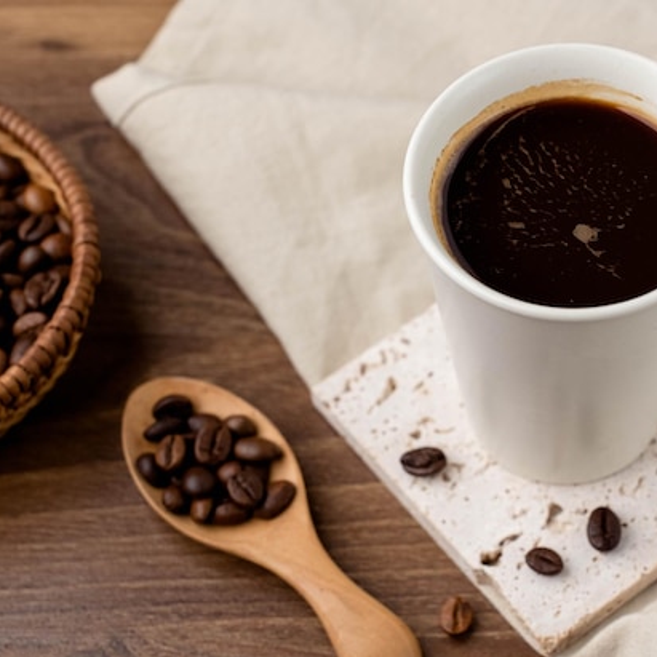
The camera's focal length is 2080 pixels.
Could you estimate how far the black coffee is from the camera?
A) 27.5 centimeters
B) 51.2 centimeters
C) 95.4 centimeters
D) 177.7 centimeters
B) 51.2 centimeters
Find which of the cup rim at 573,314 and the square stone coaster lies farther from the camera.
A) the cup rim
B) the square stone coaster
B) the square stone coaster
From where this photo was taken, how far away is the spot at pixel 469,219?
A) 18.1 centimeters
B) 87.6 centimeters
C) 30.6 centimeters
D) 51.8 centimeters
D) 51.8 centimeters
